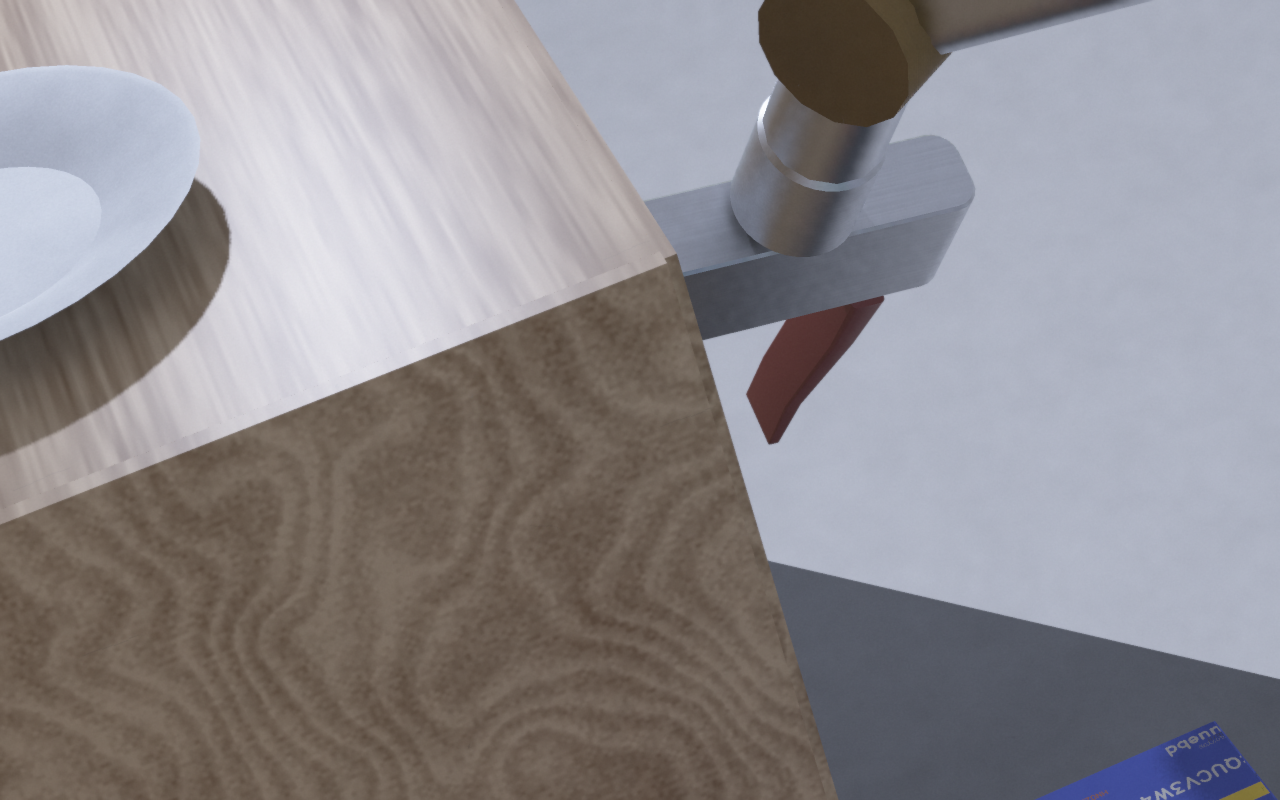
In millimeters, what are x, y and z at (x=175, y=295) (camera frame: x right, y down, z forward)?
(-120, -27, 1000)

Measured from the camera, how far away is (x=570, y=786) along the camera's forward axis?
1.029m

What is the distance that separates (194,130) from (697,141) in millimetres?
2220

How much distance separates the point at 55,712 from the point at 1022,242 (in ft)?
6.873

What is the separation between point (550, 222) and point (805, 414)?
192.0 cm

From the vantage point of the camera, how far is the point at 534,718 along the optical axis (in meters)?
1.014

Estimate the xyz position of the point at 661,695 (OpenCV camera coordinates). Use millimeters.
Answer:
(6, 78, 1022)

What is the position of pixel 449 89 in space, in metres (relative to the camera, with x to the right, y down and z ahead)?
(-0.051, -0.084, 1.049)

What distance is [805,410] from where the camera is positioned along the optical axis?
9.518ft

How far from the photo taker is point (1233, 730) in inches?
55.43

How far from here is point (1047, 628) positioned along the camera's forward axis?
4.851 feet

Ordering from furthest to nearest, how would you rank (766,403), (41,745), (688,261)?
(766,403) → (688,261) → (41,745)

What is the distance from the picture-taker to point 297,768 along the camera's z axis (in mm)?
999

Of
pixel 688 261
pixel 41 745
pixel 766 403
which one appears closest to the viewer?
pixel 41 745

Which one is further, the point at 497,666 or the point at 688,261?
the point at 688,261

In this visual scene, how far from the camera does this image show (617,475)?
982 mm

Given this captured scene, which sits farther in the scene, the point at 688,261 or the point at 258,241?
the point at 688,261

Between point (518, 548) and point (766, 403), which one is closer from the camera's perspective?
point (518, 548)

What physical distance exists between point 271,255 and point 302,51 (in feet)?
0.335

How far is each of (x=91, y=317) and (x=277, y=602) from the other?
0.093m

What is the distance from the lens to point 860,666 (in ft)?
4.882

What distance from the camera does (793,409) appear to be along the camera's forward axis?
1380 millimetres

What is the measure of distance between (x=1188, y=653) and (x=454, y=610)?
5.398ft
